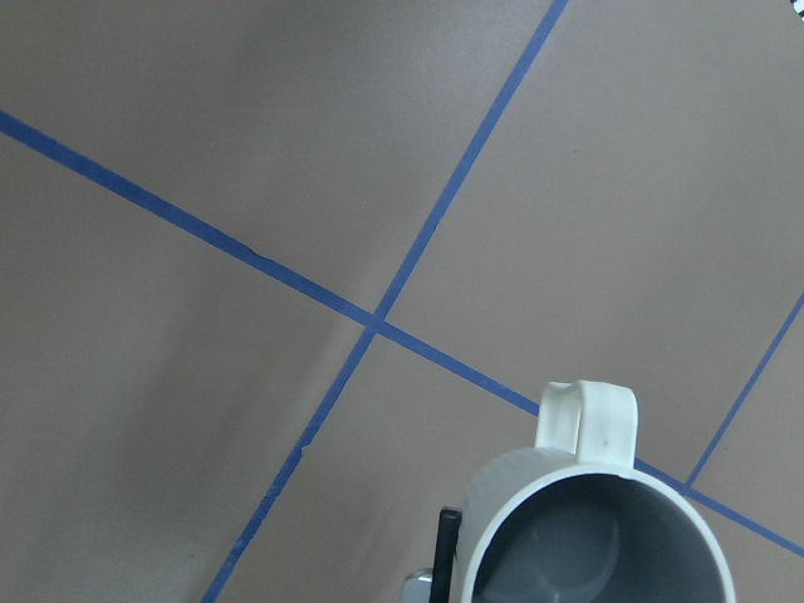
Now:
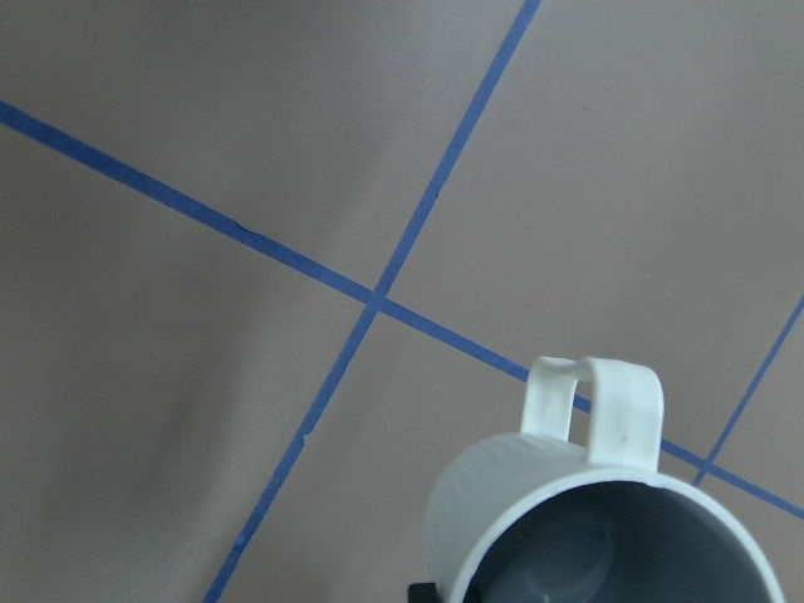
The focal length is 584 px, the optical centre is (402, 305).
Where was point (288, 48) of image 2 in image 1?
[303, 92]
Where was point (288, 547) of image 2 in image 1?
[283, 552]
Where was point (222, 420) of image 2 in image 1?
[228, 430]
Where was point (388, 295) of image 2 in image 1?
[387, 319]
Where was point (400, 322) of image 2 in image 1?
[396, 344]
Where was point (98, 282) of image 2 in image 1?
[121, 298]
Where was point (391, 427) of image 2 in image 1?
[384, 442]
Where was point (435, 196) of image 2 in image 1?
[433, 229]
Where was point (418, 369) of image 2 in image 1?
[412, 389]
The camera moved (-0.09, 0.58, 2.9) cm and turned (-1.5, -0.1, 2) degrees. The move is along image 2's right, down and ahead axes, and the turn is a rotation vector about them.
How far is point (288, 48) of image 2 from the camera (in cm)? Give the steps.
Same point in image 1: (303, 92)
Lens distortion: small
With the camera's turn undone = (303, 92) rotated by (1.5, 0.1, -2) degrees = (295, 78)
Disparity in y = 78 - 48 = 30 px
Pixels from centre = 78 - 305 = -227 px
Depth = (focal length × move down - pixels from centre × move ahead) / disparity = (584 × 0.58 - (-227) × 2.9) / 30 = (338.72 - (-658.3)) / 30 = 997.02 / 30 = 33.2 cm
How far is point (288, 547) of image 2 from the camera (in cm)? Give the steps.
Same point in image 1: (283, 552)
Lens distortion: small
With the camera's turn undone = (283, 552) rotated by (1.5, 0.1, -2) degrees = (294, 538)
Disparity in y = 538 - 547 = -9 px, too small to triangulate
Estimated depth ≈ 40.9 cm
